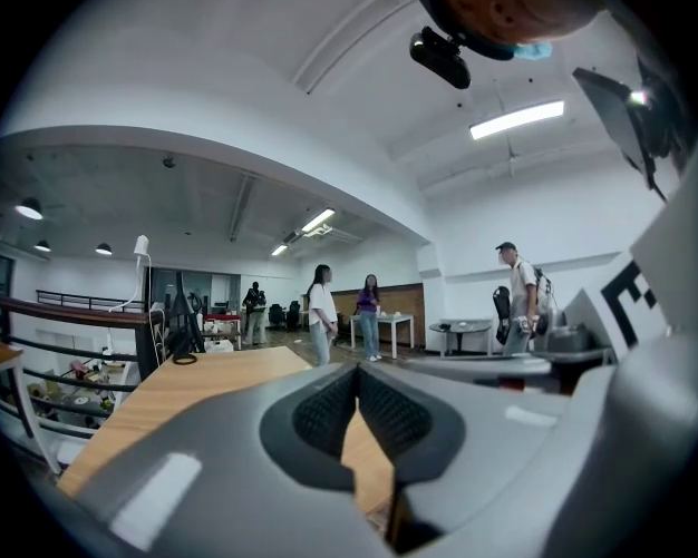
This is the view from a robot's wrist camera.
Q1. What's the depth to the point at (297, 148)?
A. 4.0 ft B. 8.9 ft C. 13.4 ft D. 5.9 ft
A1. A

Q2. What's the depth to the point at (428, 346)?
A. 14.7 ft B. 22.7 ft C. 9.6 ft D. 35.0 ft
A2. C

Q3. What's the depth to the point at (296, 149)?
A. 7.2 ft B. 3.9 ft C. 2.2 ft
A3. B

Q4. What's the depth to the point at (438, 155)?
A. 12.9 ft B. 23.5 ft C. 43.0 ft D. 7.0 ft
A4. D

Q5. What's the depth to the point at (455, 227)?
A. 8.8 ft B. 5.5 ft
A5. A

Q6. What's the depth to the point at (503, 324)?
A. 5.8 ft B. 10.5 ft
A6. A

